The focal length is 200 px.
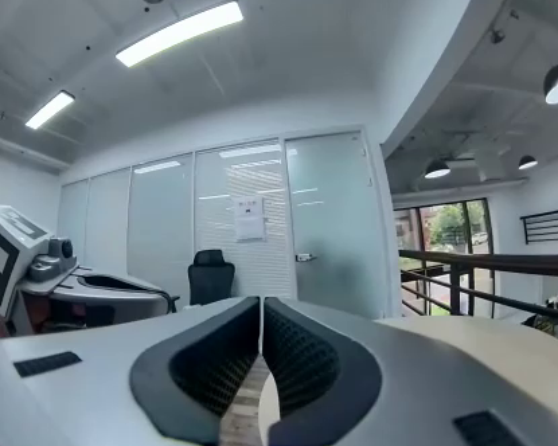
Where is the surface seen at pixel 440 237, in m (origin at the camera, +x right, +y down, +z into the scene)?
(4.668, 0.492, 5.110)

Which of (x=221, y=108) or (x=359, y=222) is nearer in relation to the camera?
(x=359, y=222)

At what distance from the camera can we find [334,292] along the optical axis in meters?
2.05

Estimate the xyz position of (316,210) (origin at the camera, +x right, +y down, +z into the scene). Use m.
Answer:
(0.398, -0.132, 2.130)

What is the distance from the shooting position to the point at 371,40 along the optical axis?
1.56 meters

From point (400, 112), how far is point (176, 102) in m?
2.90

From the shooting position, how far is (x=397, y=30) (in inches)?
43.11

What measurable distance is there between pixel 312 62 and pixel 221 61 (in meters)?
1.25

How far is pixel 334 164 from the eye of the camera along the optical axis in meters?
2.13

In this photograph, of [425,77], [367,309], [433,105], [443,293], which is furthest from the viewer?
[443,293]

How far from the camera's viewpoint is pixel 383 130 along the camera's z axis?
1.94 m

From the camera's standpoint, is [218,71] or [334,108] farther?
[218,71]

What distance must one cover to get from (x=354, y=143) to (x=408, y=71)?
3.164 feet

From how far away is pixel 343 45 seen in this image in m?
2.06

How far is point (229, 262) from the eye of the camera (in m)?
2.21

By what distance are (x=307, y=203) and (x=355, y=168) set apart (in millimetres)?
653

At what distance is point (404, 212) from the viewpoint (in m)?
5.08

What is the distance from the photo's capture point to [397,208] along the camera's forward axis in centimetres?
477.6

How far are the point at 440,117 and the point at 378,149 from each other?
321.5cm

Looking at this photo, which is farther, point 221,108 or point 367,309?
point 221,108

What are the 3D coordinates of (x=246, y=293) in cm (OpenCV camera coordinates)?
(-34.5, 77.2, 215.9)

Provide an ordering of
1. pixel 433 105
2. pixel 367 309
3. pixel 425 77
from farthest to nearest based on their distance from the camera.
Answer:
pixel 433 105
pixel 367 309
pixel 425 77

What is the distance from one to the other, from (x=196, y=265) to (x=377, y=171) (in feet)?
7.13
